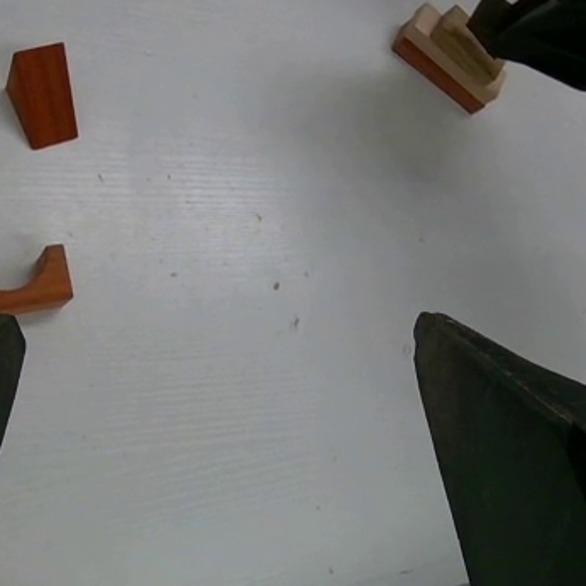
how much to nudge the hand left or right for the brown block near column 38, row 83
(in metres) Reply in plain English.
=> Compared with the fingertips, the brown block near column 38, row 83 sits off to the side by 0.105 metres to the left.
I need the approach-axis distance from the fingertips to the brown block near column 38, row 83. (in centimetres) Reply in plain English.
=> Looking down the gripper's axis, the fingertips are behind the brown block near column 38, row 83 by 22.1 centimetres.
